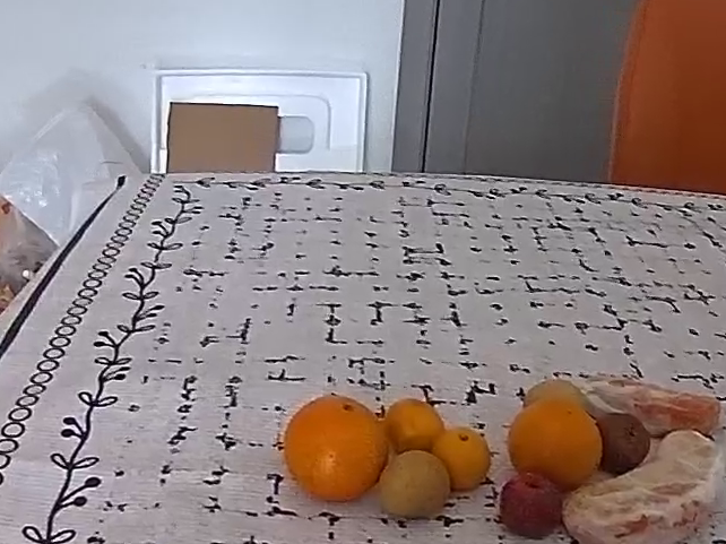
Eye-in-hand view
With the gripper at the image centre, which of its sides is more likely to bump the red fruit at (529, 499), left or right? Right.
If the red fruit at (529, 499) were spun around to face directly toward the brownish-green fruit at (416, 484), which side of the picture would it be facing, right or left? Left.
